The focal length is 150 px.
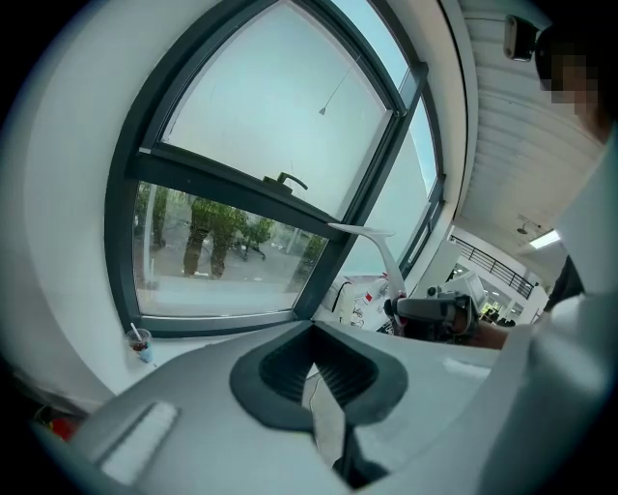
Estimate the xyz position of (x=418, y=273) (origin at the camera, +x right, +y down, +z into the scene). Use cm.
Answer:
(210.3, 52.9, 246.3)

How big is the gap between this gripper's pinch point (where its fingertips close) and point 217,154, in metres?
0.507

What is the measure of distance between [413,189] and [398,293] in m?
1.601

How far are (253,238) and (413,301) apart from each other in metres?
0.597

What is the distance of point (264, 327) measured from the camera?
0.728 m

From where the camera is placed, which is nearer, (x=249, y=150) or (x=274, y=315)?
(x=249, y=150)

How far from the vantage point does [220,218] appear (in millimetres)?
487

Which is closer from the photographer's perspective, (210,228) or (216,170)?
(216,170)

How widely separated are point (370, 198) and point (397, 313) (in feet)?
2.224

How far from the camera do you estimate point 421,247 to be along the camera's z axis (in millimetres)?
2516

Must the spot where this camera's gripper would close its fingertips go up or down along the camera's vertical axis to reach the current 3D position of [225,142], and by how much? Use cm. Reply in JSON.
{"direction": "up", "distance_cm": 37.2}

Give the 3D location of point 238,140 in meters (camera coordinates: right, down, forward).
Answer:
(-0.230, -0.334, 0.369)

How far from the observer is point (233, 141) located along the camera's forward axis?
36.1cm

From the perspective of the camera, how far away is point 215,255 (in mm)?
532

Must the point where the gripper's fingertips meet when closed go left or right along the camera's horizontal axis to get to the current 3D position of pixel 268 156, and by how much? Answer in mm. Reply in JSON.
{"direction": "left", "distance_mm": 157}

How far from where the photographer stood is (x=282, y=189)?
498 mm

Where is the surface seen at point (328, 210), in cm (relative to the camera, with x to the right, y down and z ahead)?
(8.4, -18.1, 71.0)

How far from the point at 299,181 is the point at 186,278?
615mm

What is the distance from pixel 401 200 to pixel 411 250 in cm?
111.0

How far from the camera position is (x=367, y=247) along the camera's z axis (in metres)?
1.186

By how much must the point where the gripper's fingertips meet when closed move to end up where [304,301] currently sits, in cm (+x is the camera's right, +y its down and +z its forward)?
(-5.5, 30.0, 78.8)

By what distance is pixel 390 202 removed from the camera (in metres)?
1.064

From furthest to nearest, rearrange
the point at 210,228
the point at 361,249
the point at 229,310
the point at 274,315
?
the point at 361,249
the point at 274,315
the point at 229,310
the point at 210,228

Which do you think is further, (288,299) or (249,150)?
(288,299)

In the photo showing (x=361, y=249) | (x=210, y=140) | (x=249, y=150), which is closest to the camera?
(x=210, y=140)

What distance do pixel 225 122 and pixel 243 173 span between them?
179 mm

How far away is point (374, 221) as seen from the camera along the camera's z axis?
1022 mm
